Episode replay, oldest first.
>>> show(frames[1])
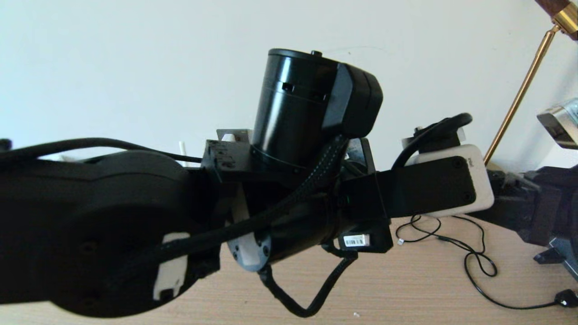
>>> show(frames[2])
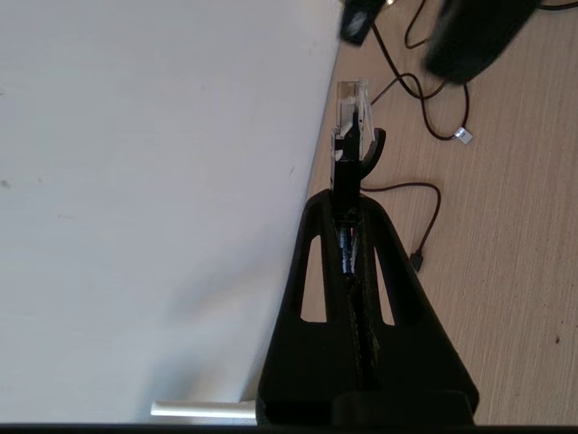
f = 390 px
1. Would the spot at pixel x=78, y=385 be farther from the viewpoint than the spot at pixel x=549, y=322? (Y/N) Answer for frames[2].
Y
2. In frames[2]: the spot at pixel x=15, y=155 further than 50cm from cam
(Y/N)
N
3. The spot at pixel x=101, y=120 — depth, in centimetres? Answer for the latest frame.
roughly 38.7cm
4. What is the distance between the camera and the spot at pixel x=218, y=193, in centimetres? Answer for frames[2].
roughly 47.0cm
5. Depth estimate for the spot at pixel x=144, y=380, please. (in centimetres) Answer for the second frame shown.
roughly 42.9cm
